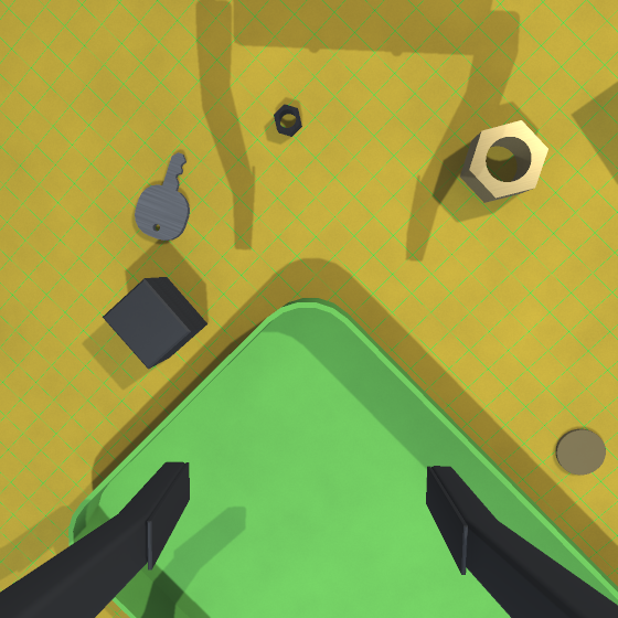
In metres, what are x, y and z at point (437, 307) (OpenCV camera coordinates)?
(0.068, -0.001, 0.232)

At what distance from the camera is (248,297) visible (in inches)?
9.39

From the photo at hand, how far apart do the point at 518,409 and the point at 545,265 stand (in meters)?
0.078

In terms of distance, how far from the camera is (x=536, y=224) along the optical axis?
0.224m

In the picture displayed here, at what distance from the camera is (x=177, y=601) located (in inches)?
10.11

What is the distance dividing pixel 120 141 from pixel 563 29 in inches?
9.14

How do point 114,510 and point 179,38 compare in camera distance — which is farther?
point 114,510

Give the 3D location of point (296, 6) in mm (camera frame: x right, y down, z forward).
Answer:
(-6, -154, 222)

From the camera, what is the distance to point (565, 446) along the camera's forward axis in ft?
0.762

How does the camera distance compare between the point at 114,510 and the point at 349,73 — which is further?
the point at 114,510

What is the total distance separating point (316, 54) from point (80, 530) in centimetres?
28.1

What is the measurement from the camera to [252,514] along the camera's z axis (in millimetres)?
248

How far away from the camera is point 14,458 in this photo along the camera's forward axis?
0.258 meters

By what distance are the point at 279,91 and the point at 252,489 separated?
21.7 centimetres

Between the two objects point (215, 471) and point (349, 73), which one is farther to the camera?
point (215, 471)

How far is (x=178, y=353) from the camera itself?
24.5 cm

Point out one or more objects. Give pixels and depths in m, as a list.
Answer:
- key (164, 205): 0.233 m
- tray (316, 488): 0.244 m
- block (155, 320): 0.213 m
- nut (284, 112): 0.223 m
- coin (581, 451): 0.232 m

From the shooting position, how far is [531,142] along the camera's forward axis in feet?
0.670
